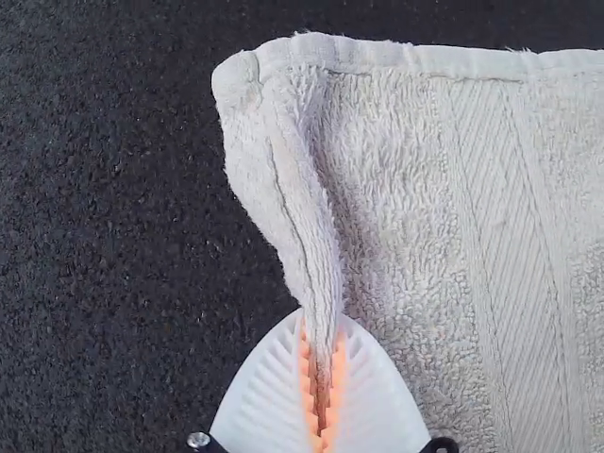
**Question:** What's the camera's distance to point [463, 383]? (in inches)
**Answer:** It's roughly 4.6 in from the lens.

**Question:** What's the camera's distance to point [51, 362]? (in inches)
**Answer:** It's roughly 4.2 in from the lens.

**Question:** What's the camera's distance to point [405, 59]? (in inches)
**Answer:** It's roughly 5.1 in from the lens.

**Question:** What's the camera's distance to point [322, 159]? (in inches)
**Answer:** It's roughly 4.8 in from the lens.

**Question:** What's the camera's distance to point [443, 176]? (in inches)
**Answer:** It's roughly 4.9 in from the lens.

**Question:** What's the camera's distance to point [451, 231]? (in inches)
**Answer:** It's roughly 4.8 in from the lens.

